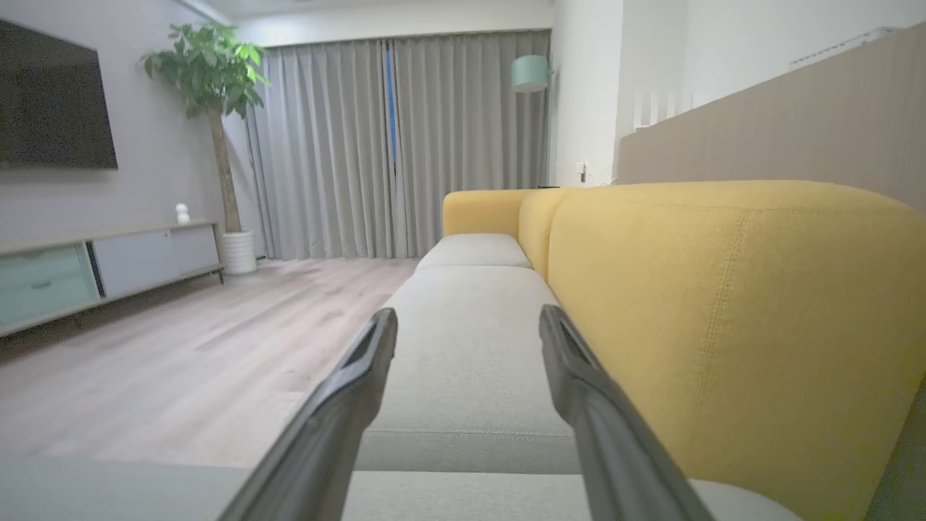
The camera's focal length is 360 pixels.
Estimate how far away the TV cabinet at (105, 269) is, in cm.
188.7
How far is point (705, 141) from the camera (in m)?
0.919
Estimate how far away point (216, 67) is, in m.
2.498
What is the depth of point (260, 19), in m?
3.165
